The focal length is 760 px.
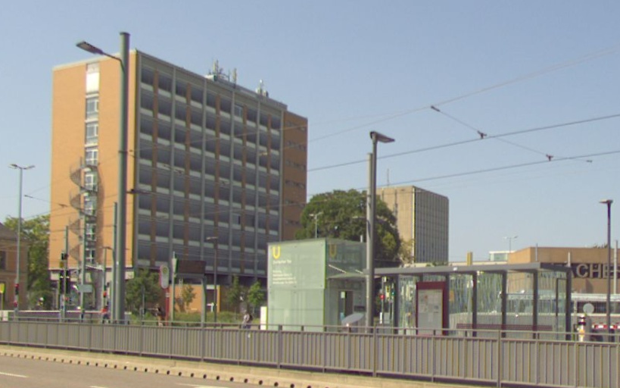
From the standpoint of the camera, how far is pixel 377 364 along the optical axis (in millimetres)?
14113

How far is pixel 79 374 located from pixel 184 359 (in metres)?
2.51

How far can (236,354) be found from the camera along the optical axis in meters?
17.3

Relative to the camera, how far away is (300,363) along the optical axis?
51.3 ft

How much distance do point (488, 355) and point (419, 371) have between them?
1.53 metres

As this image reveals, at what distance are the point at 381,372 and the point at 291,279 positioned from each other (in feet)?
61.8

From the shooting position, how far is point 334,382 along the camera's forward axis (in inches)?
577

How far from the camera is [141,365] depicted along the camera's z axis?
64.7 feet

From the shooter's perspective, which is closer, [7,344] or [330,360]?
[330,360]

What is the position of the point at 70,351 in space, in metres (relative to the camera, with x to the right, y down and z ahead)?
(-7.24, 4.70, 23.64)

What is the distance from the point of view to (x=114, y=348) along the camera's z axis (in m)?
21.3

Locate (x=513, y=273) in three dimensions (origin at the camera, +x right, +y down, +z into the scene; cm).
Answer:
(672, 252, 2425)

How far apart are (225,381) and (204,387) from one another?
1498 mm

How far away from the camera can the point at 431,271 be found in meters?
24.5

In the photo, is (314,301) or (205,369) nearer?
(205,369)

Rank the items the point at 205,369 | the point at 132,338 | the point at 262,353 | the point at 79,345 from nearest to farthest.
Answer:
the point at 262,353, the point at 205,369, the point at 132,338, the point at 79,345

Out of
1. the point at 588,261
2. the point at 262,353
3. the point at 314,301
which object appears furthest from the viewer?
the point at 588,261

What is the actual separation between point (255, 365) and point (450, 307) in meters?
10.5

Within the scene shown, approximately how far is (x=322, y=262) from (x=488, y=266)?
10.2 meters

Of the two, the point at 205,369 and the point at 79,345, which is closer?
the point at 205,369

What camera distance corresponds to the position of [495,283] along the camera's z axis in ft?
81.3

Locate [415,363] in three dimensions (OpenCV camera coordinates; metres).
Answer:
(1.93, 2.99, 13.45)

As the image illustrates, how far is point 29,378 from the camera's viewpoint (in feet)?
55.9
